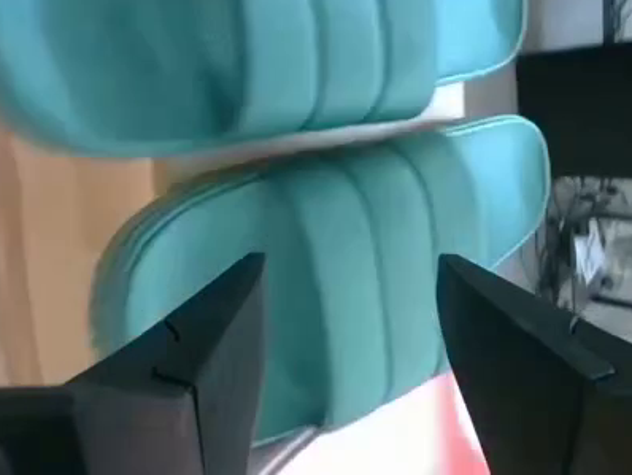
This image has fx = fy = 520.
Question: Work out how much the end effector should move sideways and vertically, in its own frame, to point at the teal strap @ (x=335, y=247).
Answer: 0.2in to the left, 0.8in down

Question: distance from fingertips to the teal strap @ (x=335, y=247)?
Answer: 2.1in

